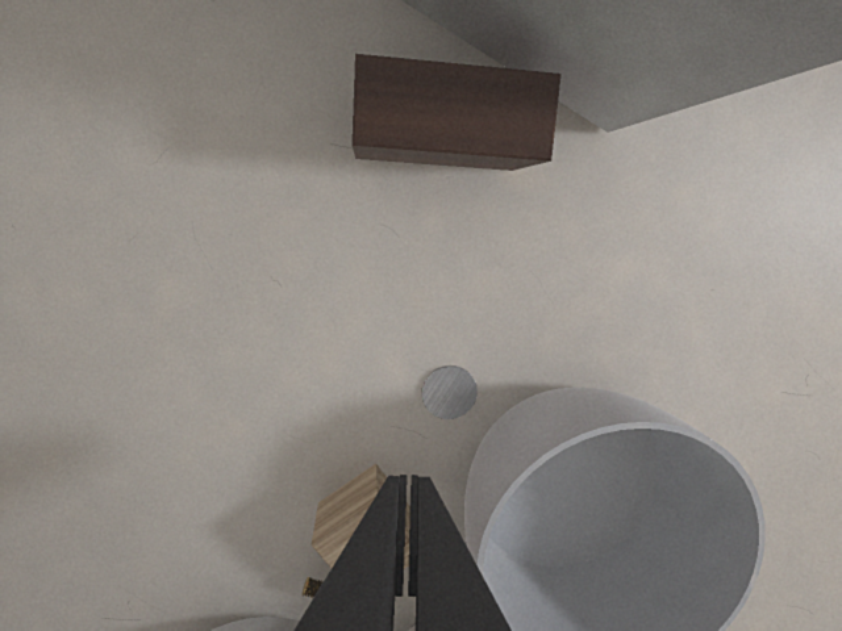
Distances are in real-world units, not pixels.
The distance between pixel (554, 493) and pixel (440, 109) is 17.0 centimeters.
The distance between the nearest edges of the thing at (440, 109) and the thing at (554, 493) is 8.6 centimeters.
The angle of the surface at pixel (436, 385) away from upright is 90°.
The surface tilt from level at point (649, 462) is 0°.
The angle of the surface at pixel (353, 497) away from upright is 0°.
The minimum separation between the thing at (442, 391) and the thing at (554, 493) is 1.2 centimeters.
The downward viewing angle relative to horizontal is 77°.
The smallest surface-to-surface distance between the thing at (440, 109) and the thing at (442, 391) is 8.0 centimeters.
